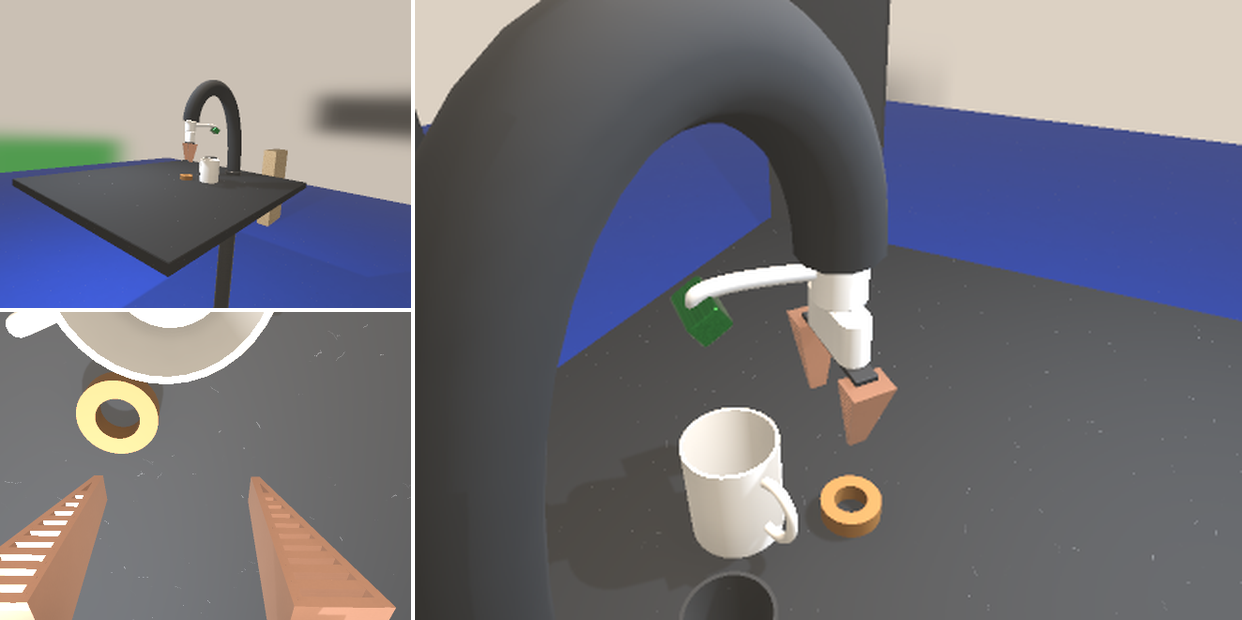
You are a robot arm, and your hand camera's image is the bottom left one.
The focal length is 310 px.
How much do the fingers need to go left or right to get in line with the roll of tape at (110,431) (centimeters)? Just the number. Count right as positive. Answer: -6
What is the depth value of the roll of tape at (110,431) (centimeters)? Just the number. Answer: 24
